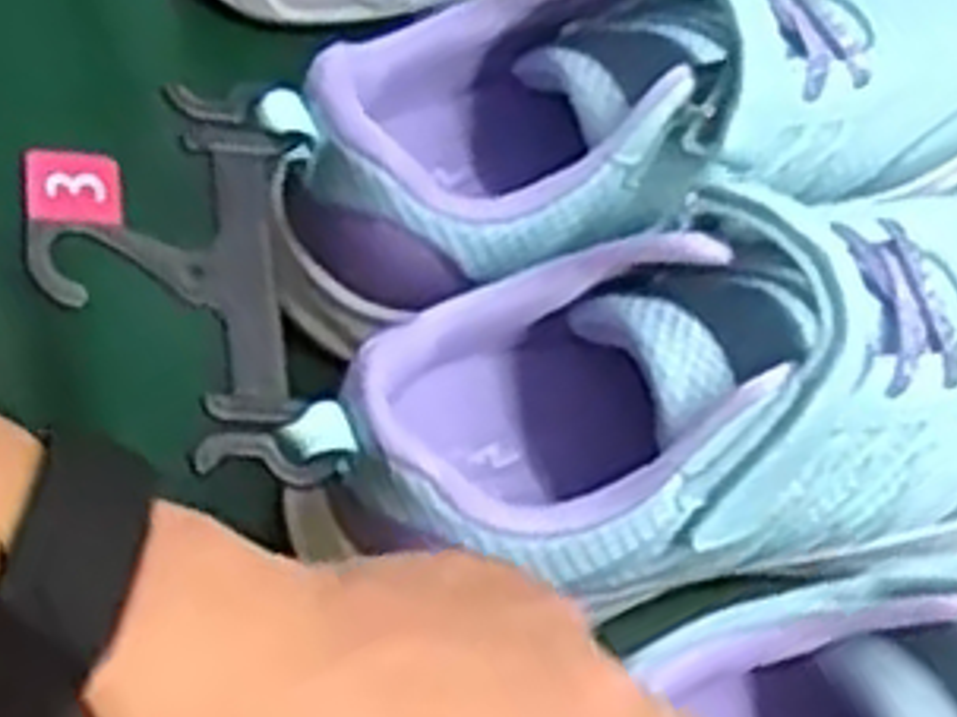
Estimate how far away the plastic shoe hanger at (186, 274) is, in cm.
41.5
